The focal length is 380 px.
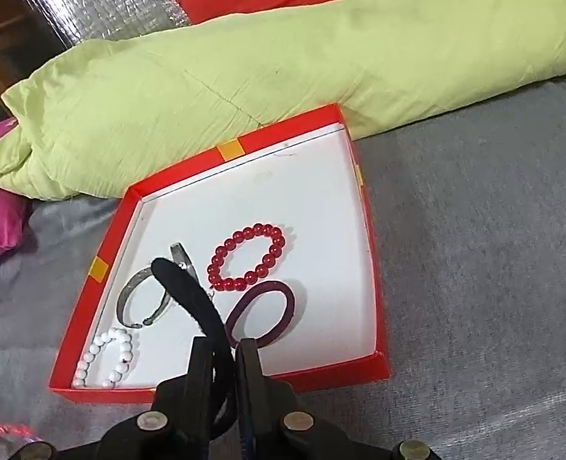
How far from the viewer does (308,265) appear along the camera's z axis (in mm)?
264

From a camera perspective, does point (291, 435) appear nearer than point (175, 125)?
Yes

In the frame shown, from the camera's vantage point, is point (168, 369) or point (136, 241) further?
point (136, 241)

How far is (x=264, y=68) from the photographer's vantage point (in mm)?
355

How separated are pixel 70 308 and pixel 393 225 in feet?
1.115

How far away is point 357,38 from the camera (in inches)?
12.99

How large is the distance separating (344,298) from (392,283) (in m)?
0.033

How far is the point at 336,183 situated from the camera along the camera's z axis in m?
0.313

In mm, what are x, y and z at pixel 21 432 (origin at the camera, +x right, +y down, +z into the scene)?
(-234, 188, 246)

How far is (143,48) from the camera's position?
16.16 inches

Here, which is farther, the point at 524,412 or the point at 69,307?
the point at 69,307

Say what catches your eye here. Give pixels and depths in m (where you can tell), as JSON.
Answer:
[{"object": "black hair band", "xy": [192, 295]}, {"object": "red box", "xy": [327, 373], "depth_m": 0.180}]

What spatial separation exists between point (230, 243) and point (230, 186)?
95 millimetres

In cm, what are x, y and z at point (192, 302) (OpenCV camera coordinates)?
(-2.8, 2.3, 11.4)

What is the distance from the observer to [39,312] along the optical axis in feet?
1.261

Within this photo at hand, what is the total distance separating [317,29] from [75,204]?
42.6cm

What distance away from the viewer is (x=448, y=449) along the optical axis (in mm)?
148

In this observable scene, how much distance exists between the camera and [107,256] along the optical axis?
0.366 m
